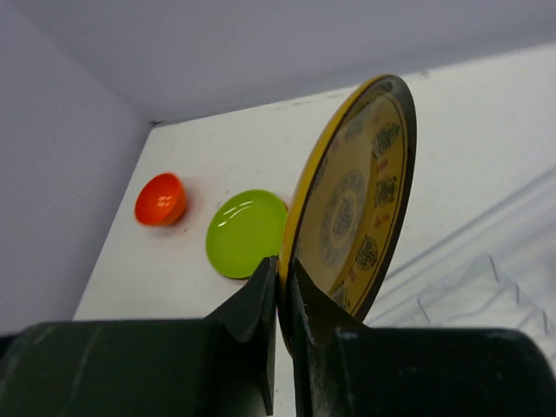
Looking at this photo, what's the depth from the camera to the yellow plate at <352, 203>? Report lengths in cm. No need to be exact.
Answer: 20 cm.
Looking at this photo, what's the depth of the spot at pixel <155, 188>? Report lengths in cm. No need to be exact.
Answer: 67 cm.
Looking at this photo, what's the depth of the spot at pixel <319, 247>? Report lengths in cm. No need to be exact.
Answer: 17 cm.
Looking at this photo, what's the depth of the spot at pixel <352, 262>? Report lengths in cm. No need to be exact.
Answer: 21 cm.
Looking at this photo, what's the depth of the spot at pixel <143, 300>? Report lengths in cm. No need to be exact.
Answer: 62 cm.
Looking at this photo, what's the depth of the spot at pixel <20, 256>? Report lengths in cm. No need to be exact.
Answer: 65 cm.
